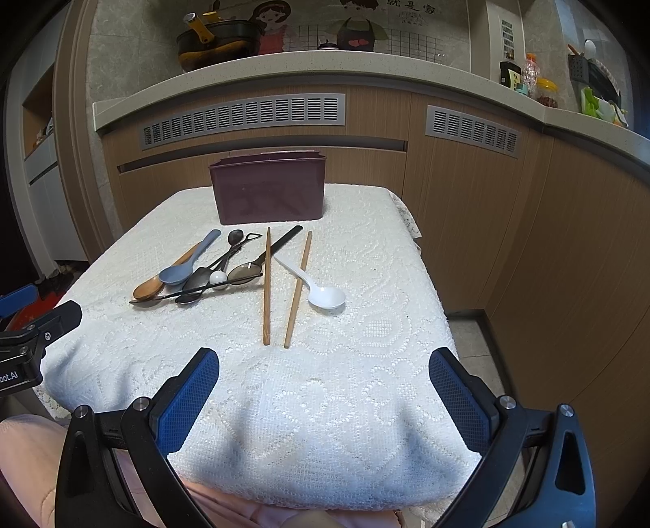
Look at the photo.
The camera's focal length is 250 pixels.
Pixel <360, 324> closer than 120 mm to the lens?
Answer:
No
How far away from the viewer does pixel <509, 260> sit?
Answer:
Roughly 25.8 in
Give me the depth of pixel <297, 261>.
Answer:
Roughly 12.4 in
